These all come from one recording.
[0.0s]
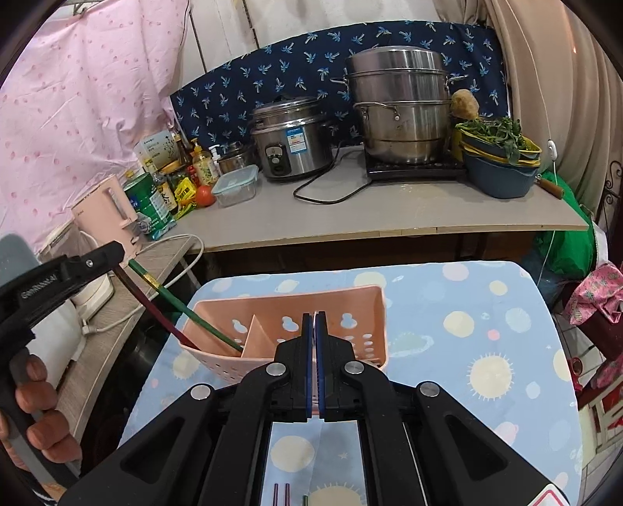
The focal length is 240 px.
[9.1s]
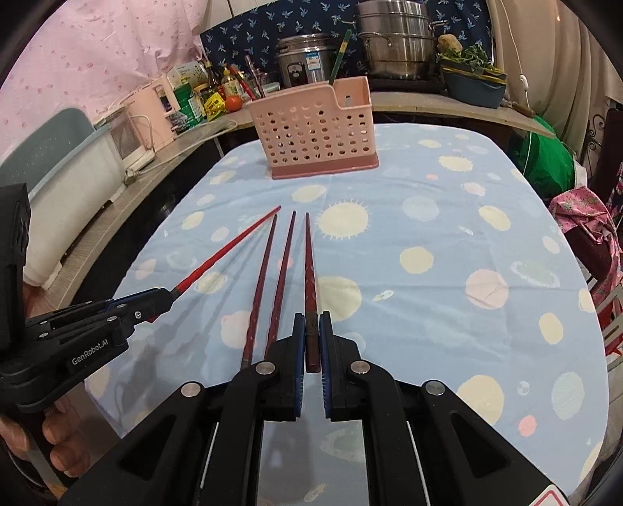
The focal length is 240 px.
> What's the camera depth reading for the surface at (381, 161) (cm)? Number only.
37
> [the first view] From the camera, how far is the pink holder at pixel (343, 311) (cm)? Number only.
22
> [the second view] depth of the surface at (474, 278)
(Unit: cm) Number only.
20
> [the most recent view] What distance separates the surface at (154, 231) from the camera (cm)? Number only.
62
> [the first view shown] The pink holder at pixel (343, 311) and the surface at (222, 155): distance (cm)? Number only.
104
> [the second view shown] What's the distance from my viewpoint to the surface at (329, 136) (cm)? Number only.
33
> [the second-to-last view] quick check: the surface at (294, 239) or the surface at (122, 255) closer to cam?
surface at (122, 255)
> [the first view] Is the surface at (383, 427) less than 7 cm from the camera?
yes
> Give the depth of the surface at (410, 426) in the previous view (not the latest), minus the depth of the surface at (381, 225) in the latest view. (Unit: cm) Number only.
-21
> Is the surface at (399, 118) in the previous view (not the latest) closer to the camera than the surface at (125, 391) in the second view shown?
no
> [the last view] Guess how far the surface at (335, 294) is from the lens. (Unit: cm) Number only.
23
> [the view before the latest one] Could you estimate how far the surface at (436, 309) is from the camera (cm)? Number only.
32
